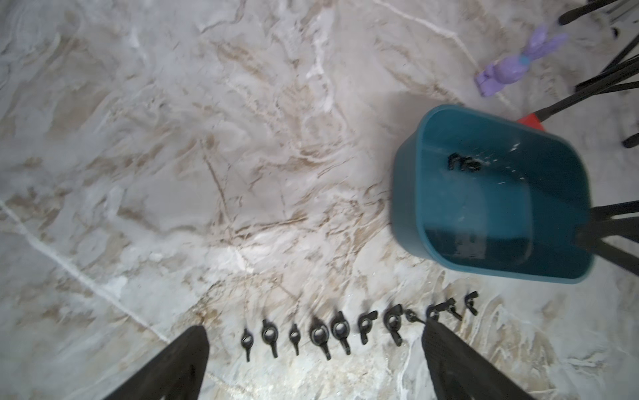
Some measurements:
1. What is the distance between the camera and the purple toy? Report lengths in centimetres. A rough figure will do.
30 centimetres
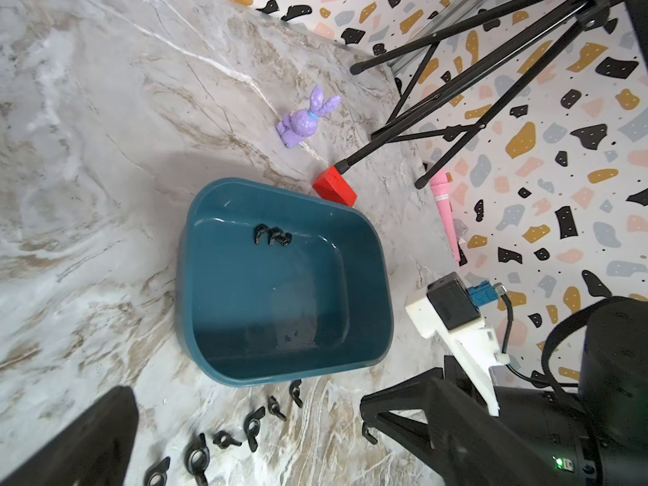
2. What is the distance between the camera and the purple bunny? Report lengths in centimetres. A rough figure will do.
38 centimetres
